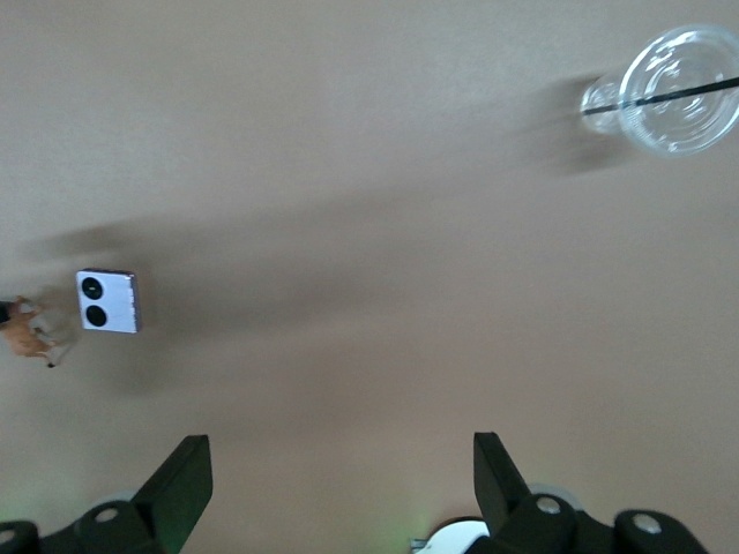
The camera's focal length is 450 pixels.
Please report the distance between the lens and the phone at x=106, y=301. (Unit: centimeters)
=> 59.5 centimeters
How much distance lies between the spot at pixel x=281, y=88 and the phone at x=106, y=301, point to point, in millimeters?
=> 365 millimeters
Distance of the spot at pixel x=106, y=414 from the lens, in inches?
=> 26.5 inches
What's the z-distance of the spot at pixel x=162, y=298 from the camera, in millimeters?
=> 602 millimeters
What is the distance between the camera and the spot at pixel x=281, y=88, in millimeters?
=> 505 millimeters
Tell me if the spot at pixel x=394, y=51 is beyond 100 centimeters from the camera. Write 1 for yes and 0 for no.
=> 0
